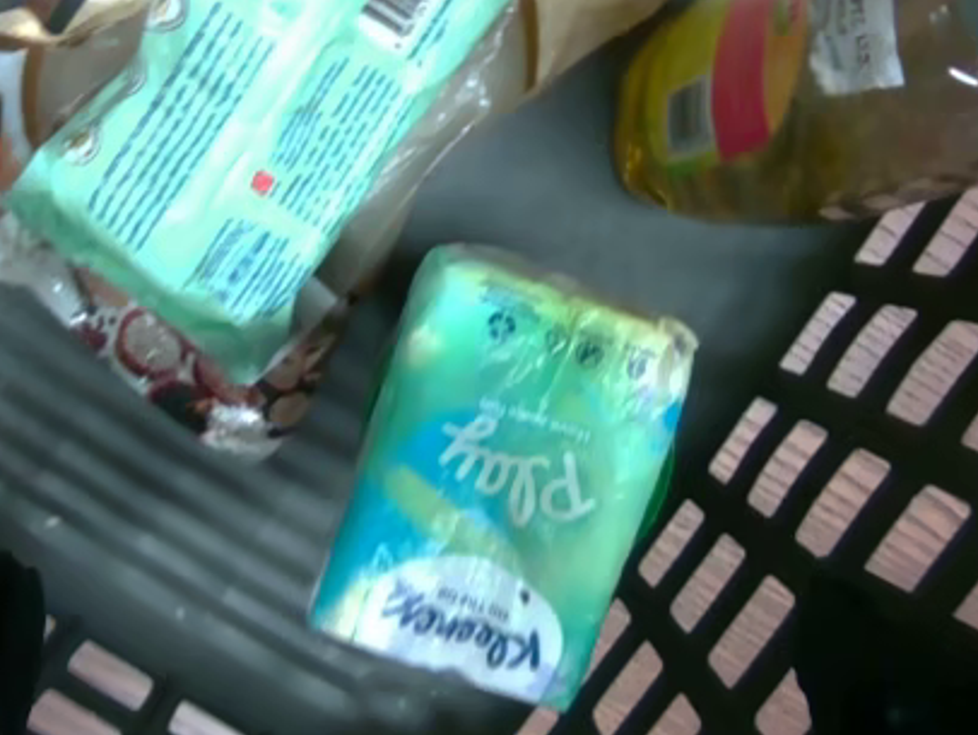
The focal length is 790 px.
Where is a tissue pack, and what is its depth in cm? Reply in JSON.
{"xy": [507, 473], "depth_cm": 12.5}
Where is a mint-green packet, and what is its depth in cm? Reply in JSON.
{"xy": [278, 112], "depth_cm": 19.0}
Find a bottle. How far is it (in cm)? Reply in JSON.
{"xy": [805, 61], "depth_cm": 12.8}
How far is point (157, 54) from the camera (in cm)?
18.5
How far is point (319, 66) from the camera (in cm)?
18.8
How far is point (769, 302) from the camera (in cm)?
23.6
